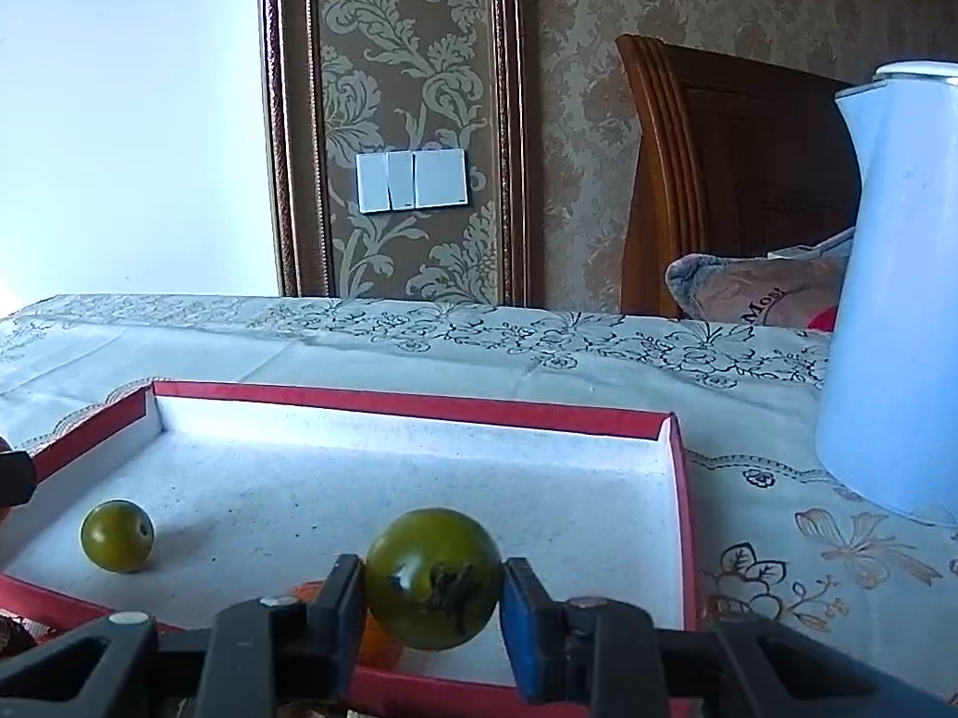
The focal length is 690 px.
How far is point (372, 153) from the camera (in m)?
0.987
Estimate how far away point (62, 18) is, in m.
0.798
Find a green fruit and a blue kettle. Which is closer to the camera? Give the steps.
Green fruit: at (433, 592), depth ≈ 13.0 cm
Blue kettle: at (953, 298), depth ≈ 26.5 cm
Depths: 13.0 < 26.5
Closer to the camera: green fruit
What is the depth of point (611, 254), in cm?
126.7
